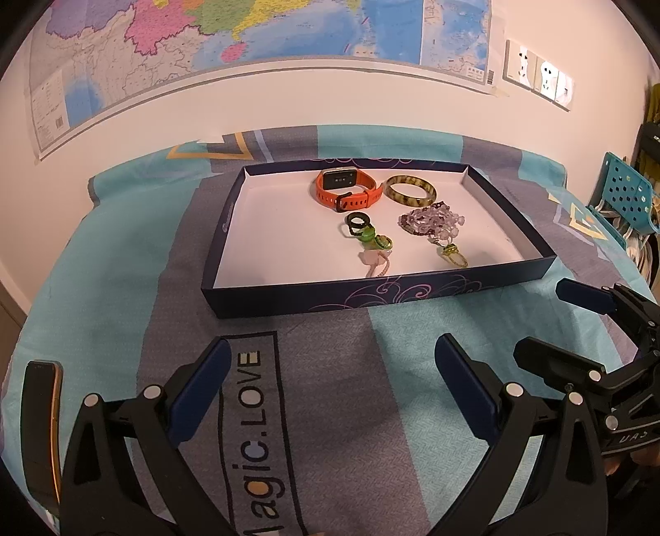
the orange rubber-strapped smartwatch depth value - 273 mm.
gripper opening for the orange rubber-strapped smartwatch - 70 mm.
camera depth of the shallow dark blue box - 152 mm.
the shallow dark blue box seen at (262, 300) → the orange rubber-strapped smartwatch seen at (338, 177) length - 177 mm.
